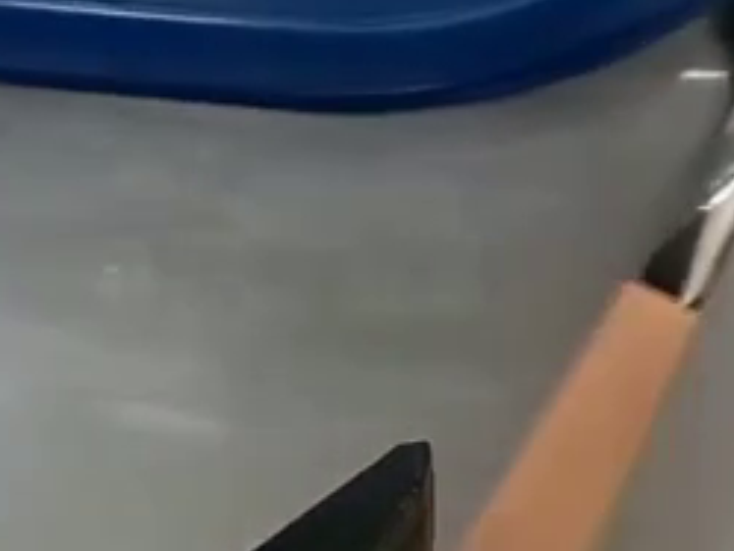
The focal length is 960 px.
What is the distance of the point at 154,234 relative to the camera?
144mm

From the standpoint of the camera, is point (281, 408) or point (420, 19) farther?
point (281, 408)

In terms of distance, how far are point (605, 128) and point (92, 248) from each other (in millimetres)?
76

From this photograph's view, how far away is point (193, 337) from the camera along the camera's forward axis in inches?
5.64

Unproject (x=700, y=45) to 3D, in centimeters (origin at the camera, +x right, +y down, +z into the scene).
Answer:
(4.3, -3.0, 12.0)

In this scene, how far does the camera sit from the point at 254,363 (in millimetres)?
141

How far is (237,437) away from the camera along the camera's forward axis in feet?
0.465

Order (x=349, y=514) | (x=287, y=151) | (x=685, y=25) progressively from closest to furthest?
1. (x=349, y=514)
2. (x=685, y=25)
3. (x=287, y=151)

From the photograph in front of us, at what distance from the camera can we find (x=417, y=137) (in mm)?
132

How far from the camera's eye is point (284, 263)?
13.8cm

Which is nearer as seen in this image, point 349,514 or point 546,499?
point 349,514

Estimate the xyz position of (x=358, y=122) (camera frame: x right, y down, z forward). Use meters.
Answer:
(-0.001, -0.021, 0.135)

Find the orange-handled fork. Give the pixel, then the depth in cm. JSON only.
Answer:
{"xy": [588, 446], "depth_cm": 11.9}

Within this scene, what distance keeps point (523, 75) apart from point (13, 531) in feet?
0.342

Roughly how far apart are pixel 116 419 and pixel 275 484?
0.086ft

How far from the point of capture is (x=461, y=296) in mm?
131

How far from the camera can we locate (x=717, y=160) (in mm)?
120

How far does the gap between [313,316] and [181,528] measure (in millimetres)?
38
